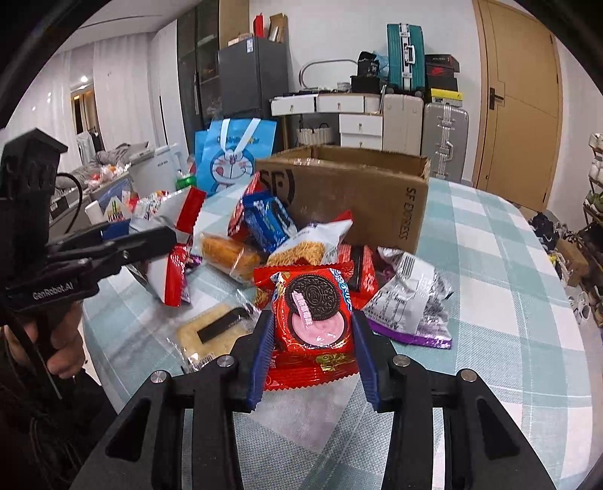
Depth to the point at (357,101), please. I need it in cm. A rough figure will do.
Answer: 146 cm
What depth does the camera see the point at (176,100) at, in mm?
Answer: 2036 mm
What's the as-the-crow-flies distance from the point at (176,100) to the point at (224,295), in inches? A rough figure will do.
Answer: 127 in
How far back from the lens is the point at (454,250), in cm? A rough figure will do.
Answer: 28 cm
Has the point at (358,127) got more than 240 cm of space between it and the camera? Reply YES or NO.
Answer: NO
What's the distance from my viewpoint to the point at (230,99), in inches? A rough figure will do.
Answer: 71 in
